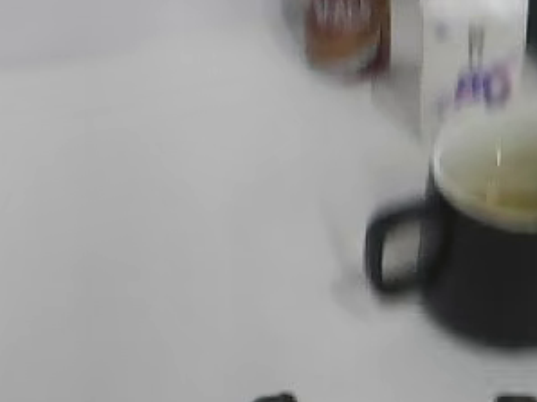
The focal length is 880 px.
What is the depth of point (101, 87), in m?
0.58
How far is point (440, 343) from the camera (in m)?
0.41
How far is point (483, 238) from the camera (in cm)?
36.7
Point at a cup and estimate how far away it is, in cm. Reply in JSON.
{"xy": [512, 217], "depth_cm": 35.9}
